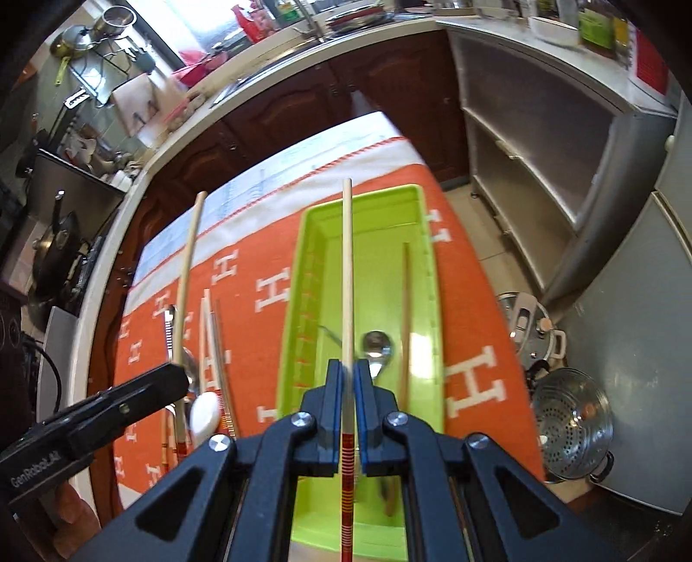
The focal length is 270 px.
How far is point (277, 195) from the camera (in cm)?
36.8
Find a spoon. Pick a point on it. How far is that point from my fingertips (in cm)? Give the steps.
Where the fingertips would meet: pixel (349, 370), depth: about 12.9 cm
Spoon: pixel (376, 342), depth: about 21.0 cm
Forward = object depth - fingertip depth = 21.0 - 12.9 = 8.1 cm
Right of the fingertips: about 2.2 cm
Down from the fingertips: about -0.1 cm
Distance = sqrt(forward^2 + right^2 + down^2) = sqrt(8.1^2 + 2.2^2 + (-0.1)^2) = 8.4 cm
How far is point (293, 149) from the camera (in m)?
0.43
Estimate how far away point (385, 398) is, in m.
0.09
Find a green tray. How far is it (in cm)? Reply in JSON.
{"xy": [388, 217], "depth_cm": 25.2}
